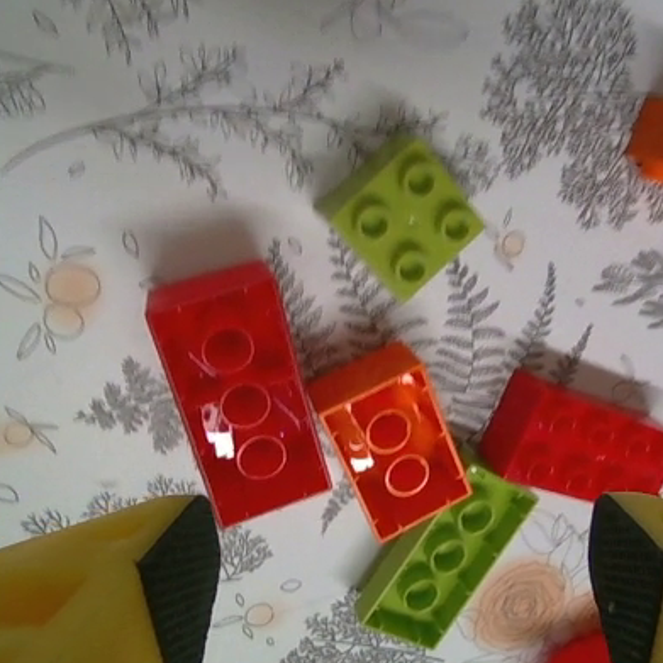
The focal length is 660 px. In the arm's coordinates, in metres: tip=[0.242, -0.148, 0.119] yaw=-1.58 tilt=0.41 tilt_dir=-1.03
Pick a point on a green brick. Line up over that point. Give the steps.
Green brick: pixel (402, 212)
Where the gripper would land: (290, 347)
Offset right in the image ≈ 0.032 m
Offset up in the image ≈ 0.032 m
Image right, in the arm's axes = (cos(yaw), sin(yaw)) = (cos(-1.58), sin(-1.58)) = (-0.009, -1.000)
Image up, in the arm's axes = (-sin(yaw), cos(yaw)) = (1.000, -0.009)
Move = offset right × image right + offset up × image up = 0.032 × (-0.009, -1.000) + 0.032 × (1.000, -0.009) = (0.032, -0.032) m
Goal = tip + move = (0.242, -0.148) + (0.032, -0.032) = (0.274, -0.180) m
Length of the move = √(0.032² + (-0.032)²) = 0.045 m
Lined up to begin with (within 0.02 m)? 0.045 ≥ 0.02, so no
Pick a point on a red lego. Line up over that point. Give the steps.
Red lego: pixel (221, 333)
Where the gripper would land: (290, 347)
Offset right in the image ≈ -0.016 m
Offset up in the image ≈ 0.006 m
Image right, in the arm's axes = (cos(yaw), sin(yaw)) = (cos(-1.58), sin(-1.58)) = (-0.009, -1.000)
Image up, in the arm's axes = (-sin(yaw), cos(yaw)) = (1.000, -0.009)
Move = offset right × image right + offset up × image up = -0.016 × (-0.009, -1.000) + 0.006 × (1.000, -0.009) = (0.006, 0.016) m
Goal = tip + move = (0.242, -0.148) + (0.006, 0.016) = (0.248, -0.132) m
Length of the move = √(0.006² + 0.016²) = 0.017 m
Lined up to begin with (within 0.02 m)? 0.017 < 0.02, so yes
